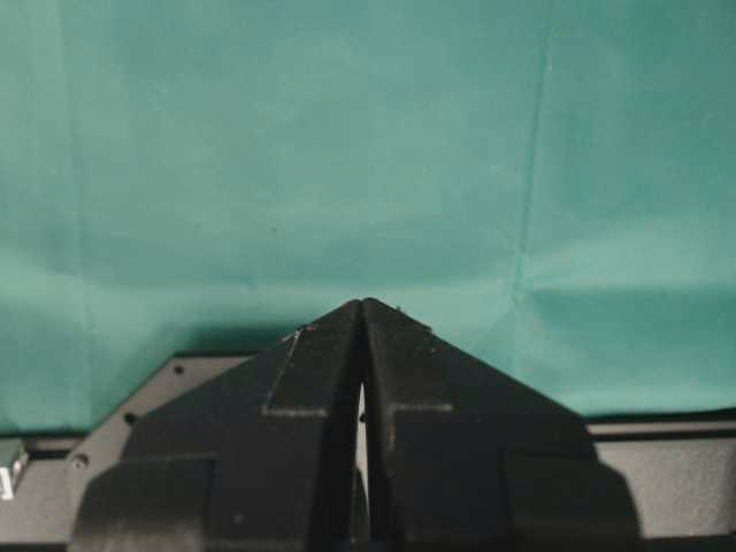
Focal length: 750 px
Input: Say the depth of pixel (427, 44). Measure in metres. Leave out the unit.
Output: 0.385
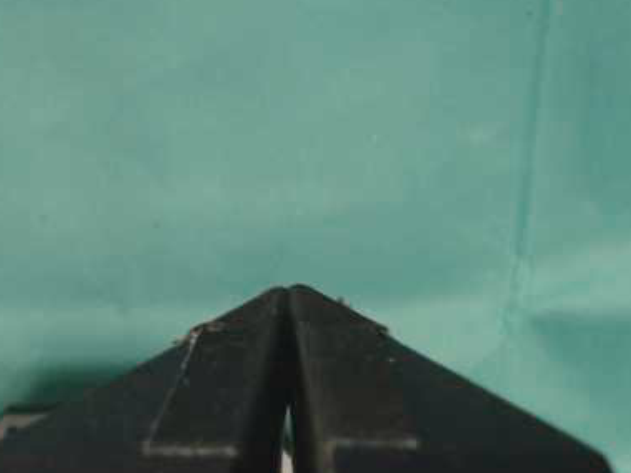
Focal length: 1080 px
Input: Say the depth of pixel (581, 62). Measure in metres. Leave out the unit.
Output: 0.412
